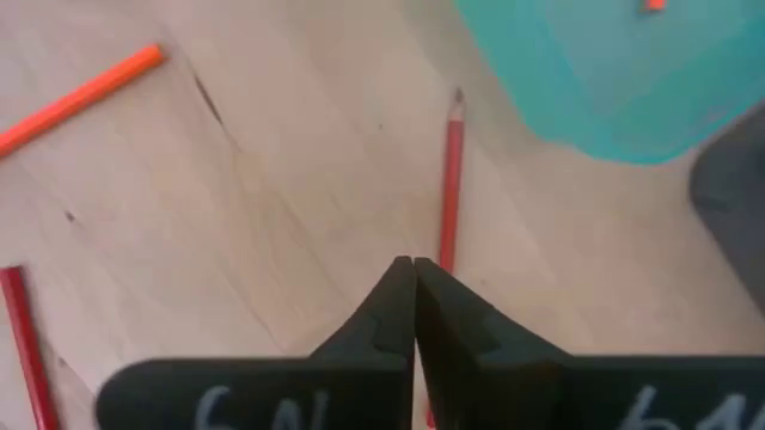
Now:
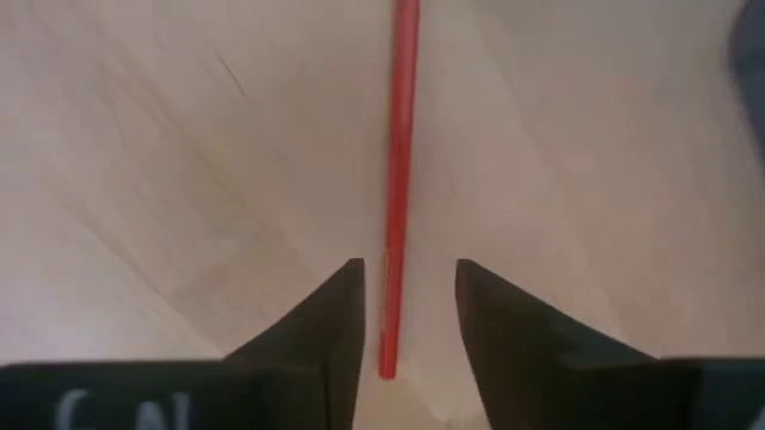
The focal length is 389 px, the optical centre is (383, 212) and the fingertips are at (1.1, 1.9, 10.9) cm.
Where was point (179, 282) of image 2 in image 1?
[294, 337]
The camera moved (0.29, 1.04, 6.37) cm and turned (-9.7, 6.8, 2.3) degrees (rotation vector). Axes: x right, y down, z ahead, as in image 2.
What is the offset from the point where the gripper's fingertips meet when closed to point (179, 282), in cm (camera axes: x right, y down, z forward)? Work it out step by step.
Same point in image 1: (294, 337)
Lens distortion: small
Corrected for the turn = (294, 337) rotated by (9.7, -6.8, -2.3) degrees = (252, 275)
Disparity in x = 252 - 179 = 73 px
Pixels from centre = 252 - 383 = -131 px
Depth = (focal length · move right - pixels from centre · move ahead) / disparity = (389 · 0.29 - (-131) · 6.37) / 73 = (112.81 - (-834.47)) / 73 = 947.28 / 73 = 13.0 cm
Right of the camera = (x - centre x) · depth / focal length = (179 - 383) · 13.0 / 389 = -6.8 cm
Down from the camera = (y - centre y) · depth / focal length = (282 - 212) · 13.0 / 389 = 2.3 cm
Offset = (right, down, depth) - fingertips = (-6.8, 2.3, 13.0) - (1.1, 1.9, 10.9) = (-7.9, 0.4, 2.1) cm
Between the fingers? no
